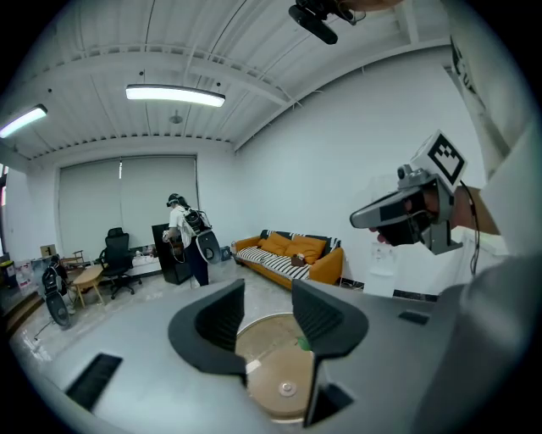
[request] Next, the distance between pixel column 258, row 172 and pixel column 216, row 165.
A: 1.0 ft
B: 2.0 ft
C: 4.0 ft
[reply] C
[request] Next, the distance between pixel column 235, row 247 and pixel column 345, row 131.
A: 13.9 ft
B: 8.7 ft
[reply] B
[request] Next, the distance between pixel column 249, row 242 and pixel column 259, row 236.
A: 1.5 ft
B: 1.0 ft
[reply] B
